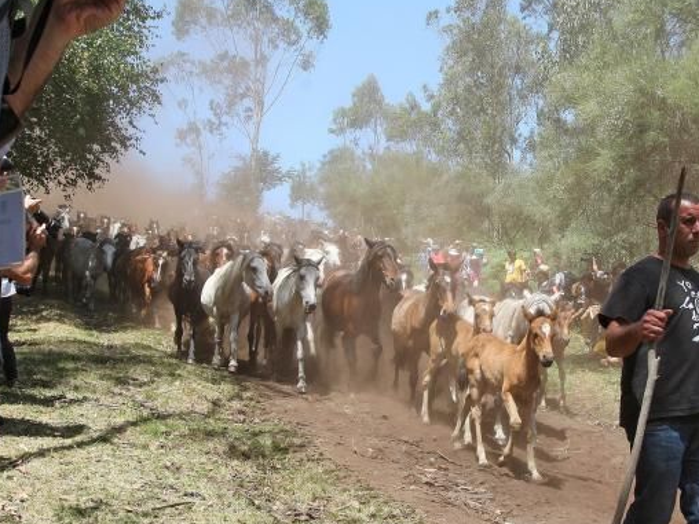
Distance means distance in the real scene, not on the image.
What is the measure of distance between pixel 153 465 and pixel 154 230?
25.8m

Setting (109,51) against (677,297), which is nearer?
(677,297)

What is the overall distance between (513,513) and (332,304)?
7686mm

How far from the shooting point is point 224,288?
572 inches

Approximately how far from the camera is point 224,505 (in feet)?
19.0

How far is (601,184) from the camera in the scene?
1949 cm

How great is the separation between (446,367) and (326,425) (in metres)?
3.23

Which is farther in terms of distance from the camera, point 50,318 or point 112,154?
point 112,154

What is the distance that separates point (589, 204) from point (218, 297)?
10636 millimetres

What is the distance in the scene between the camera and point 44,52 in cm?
175

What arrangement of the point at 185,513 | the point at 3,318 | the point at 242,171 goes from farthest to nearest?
the point at 242,171 > the point at 3,318 > the point at 185,513

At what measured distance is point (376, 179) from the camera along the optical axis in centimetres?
5944

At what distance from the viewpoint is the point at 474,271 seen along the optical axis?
26.8m

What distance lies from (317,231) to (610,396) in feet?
92.9

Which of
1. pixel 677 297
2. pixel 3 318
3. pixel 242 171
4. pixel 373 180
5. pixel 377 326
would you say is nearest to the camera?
pixel 677 297

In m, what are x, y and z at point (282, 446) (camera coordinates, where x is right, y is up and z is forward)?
(-0.65, -1.85, 8.07)

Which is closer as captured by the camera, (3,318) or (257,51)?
(3,318)

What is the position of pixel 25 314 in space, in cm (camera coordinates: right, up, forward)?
(-673, -116, 1795)

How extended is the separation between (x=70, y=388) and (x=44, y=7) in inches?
330

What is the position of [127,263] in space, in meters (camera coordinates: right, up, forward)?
(-5.99, -0.10, 23.12)

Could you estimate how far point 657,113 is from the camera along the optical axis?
1771 cm

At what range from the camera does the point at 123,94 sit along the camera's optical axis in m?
21.2

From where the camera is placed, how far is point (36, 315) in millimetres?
17903
